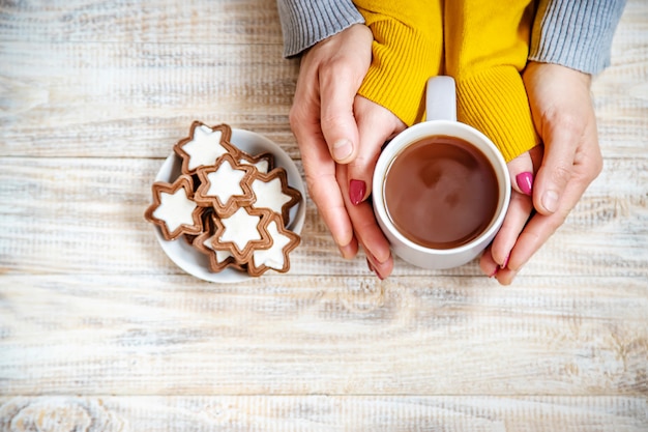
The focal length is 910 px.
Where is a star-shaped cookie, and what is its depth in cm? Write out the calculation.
Pixel: (175, 208)
Edge pixels: (168, 183), (182, 233)
Apparent size = √((182 - 168)² + (233 - 183)²) = 52 px
Actual size ≈ 3.5 cm
Depth = focal length × actual size / apparent size = 910 × 3.5 / 52 = 61.2 cm
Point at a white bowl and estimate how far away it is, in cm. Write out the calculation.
Pixel: (201, 259)
Edge pixels: (177, 265), (282, 149)
Apparent size = √((282 - 177)² + (265 - 149)²) = 156 px
Actual size ≈ 11.0 cm
Depth = focal length × actual size / apparent size = 910 × 11.0 / 156 = 64.2 cm
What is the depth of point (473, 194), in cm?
55.6
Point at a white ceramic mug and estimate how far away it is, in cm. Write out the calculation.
Pixel: (433, 128)
Edge pixels: (435, 267), (445, 77)
Apparent size = √((445 - 435)² + (267 - 77)²) = 190 px
Actual size ≈ 11.6 cm
Depth = focal length × actual size / apparent size = 910 × 11.6 / 190 = 55.6 cm
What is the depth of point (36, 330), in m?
0.652
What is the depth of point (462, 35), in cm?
59.9
